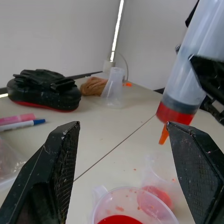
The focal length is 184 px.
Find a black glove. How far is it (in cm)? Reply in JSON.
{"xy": [44, 87], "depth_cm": 51.6}
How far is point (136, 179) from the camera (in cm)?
36.8
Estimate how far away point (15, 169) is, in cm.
32.0
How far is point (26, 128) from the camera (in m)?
0.444
